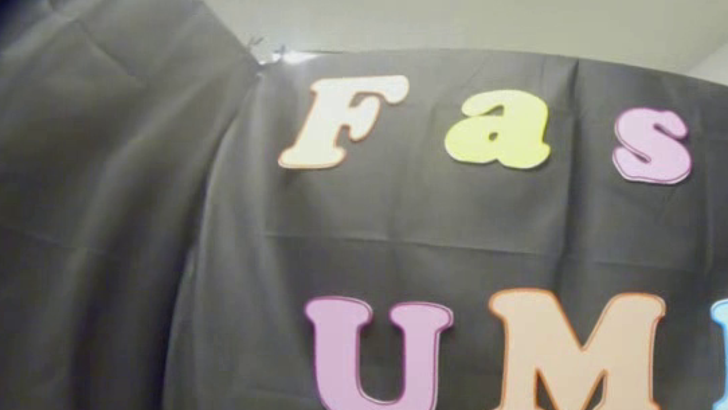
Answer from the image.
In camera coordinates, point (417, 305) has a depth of 89.5 centimeters.
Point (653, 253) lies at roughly 79.7 centimeters from the camera.
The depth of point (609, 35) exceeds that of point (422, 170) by 112.3 centimeters.
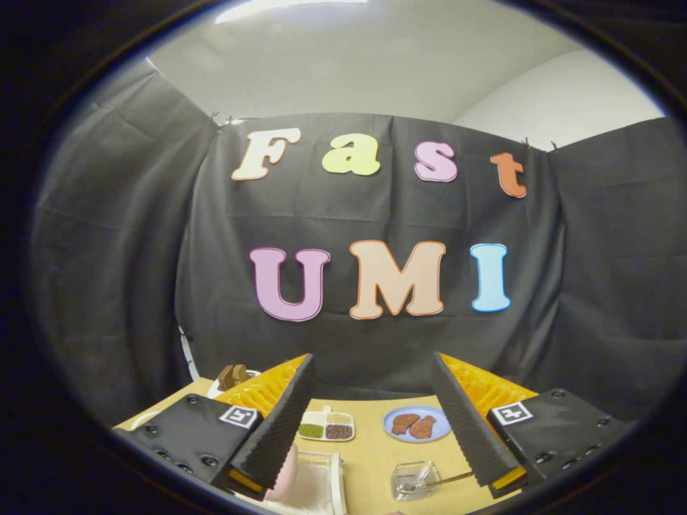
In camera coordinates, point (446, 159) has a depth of 93.6 centimeters.
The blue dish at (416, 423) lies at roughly 48.5 centimeters from the camera.
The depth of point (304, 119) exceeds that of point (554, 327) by 26.7 centimeters.
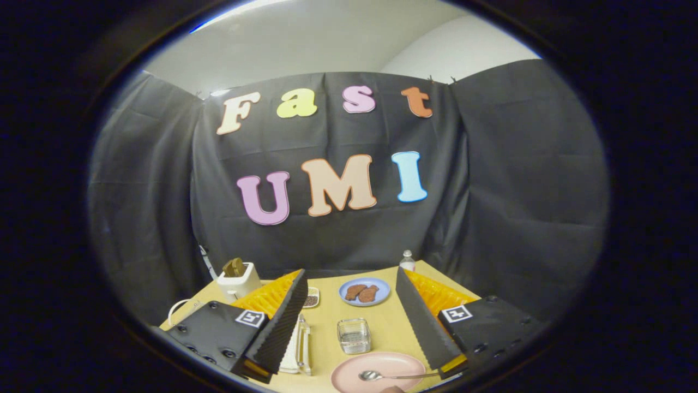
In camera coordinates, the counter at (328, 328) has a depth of 44.4 centimeters.
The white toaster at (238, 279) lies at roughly 50.4 centimeters from the camera.
